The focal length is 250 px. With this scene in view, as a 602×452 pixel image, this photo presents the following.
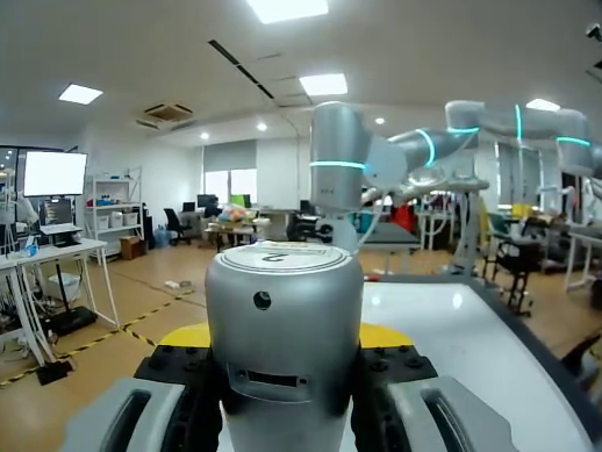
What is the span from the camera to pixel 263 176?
521.3 centimetres

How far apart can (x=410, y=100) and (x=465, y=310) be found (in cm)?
380.6

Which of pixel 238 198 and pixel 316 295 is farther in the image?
pixel 238 198

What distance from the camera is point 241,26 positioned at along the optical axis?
1.64 metres

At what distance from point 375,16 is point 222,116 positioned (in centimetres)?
340.6

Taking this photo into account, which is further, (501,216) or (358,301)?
(501,216)

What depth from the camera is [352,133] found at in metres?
0.39

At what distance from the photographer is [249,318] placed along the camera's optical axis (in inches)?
2.52

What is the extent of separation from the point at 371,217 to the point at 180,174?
15.781 feet

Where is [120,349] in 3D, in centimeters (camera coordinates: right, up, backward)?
(-127.8, -90.3, -124.5)

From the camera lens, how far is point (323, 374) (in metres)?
0.07

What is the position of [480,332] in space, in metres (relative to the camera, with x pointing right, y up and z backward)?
(0.386, -0.231, -0.386)

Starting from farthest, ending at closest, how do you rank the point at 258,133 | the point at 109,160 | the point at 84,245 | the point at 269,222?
the point at 258,133
the point at 109,160
the point at 269,222
the point at 84,245

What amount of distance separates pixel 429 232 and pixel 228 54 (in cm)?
412.7

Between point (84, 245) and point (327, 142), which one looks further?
point (84, 245)

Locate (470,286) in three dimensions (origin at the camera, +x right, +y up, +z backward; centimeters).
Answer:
(55.0, -19.9, -64.6)

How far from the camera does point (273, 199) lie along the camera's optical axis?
521.0 centimetres

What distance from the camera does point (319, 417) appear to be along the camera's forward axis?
6.9 centimetres

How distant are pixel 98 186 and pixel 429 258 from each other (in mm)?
5905

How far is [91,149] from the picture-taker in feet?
10.15

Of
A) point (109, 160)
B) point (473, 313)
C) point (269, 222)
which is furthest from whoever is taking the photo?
point (109, 160)

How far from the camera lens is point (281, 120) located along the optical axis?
4286 mm

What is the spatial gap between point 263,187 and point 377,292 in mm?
4788
